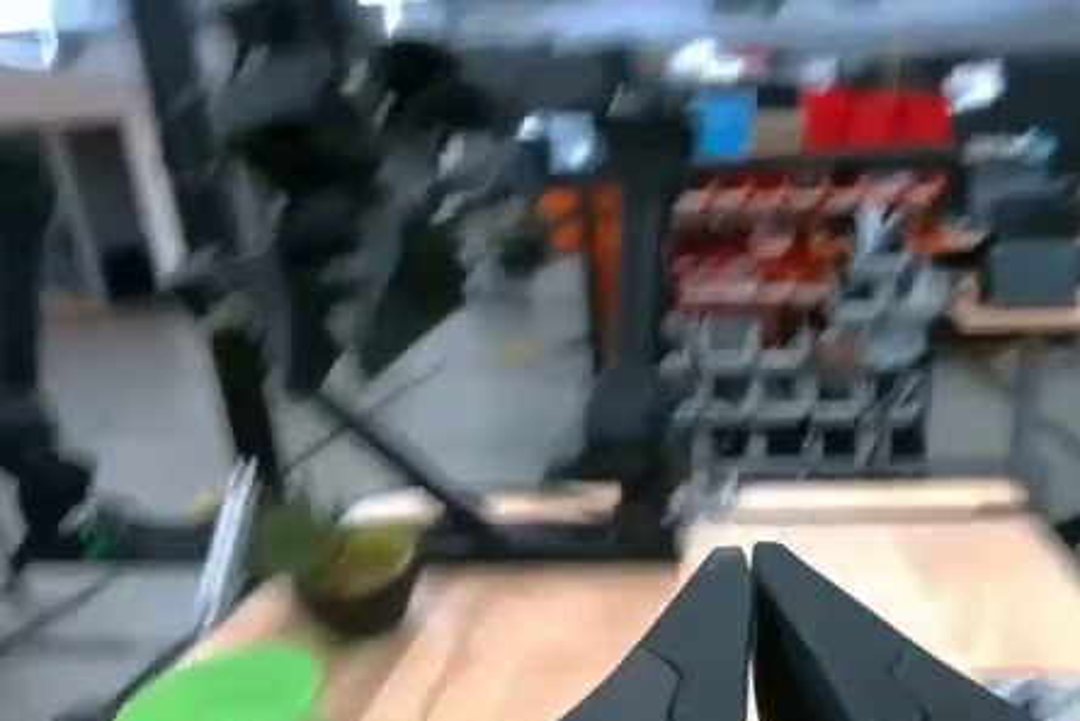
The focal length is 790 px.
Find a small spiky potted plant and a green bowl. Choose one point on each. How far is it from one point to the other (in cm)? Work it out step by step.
Small spiky potted plant: at (350, 561), depth ≈ 58.9 cm
Green bowl: at (241, 693), depth ≈ 52.1 cm
Gap across the image ≈ 9.1 cm
Depth gap = 58.9 − 52.1 = 6.8 cm
Total distance = √(gap across the image² + depth gap²) = √(9.1² + 6.8²) = 11.4 cm
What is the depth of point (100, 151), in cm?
316.7
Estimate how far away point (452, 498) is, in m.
0.712
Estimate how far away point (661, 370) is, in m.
0.709
